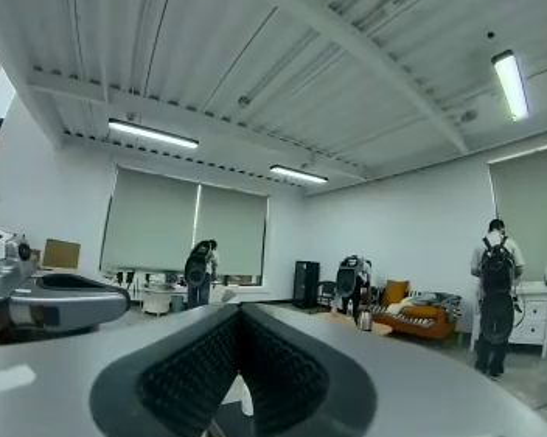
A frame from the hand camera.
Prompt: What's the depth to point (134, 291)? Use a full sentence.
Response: The estimated depth of point (134, 291) from the camera is 3969 mm.

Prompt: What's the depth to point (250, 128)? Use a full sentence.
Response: The estimated depth of point (250, 128) from the camera is 3194 mm.

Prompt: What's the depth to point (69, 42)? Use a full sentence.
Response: The estimated depth of point (69, 42) from the camera is 1370 mm.

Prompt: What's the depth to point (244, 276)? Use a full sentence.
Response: The estimated depth of point (244, 276) from the camera is 5422 mm.

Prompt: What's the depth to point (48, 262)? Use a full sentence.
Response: The estimated depth of point (48, 262) from the camera is 3023 mm.

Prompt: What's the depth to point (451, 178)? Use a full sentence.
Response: The estimated depth of point (451, 178) from the camera is 3490 mm.

